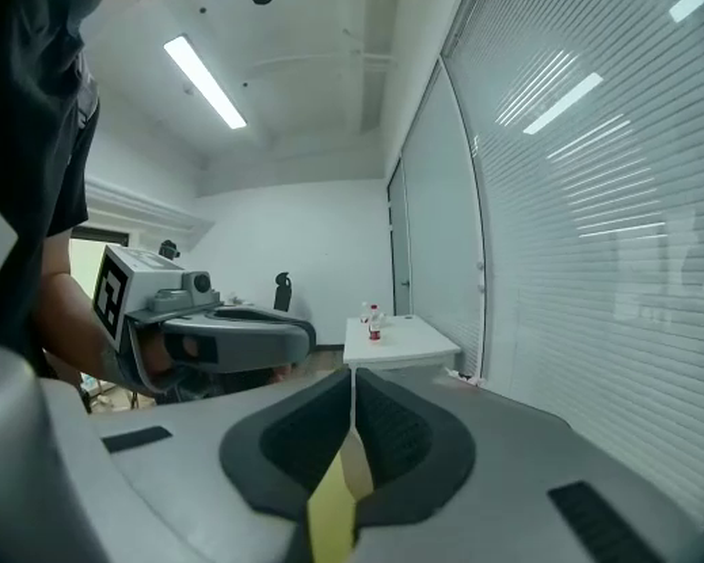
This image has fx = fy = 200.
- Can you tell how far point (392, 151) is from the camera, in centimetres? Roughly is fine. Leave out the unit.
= 212
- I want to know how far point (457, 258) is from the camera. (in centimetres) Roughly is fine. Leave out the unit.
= 102
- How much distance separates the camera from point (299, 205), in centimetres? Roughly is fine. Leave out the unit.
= 284
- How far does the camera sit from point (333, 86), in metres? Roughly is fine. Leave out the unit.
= 1.95
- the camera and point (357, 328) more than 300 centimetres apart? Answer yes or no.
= no
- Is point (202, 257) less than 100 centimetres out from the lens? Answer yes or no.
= no
